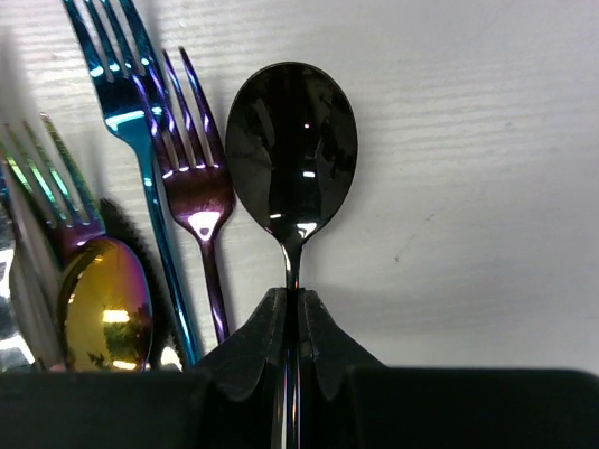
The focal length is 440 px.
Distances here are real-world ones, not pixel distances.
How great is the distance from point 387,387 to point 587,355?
16.5 cm

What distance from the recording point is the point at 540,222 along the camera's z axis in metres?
0.155

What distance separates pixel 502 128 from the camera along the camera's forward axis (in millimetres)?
150

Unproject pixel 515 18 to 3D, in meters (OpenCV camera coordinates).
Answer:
(0.070, -0.066, 0.144)

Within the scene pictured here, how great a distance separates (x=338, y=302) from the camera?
161mm

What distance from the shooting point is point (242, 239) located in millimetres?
158

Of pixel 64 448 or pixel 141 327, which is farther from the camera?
pixel 141 327

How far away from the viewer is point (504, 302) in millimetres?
160

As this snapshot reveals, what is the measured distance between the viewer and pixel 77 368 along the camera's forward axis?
0.495 feet

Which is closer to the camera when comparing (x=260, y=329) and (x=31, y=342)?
(x=260, y=329)

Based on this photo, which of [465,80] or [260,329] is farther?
[465,80]

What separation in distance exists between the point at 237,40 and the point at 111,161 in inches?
2.37

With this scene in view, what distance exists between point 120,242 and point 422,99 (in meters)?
0.114

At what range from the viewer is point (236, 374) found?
76 millimetres

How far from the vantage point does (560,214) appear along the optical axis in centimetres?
15.4

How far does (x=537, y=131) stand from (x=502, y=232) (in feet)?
0.117

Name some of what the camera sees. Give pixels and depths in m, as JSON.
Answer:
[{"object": "black spoon", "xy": [291, 139], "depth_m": 0.132}]

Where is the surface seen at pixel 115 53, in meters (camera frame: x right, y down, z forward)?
(-0.061, -0.056, 0.145)
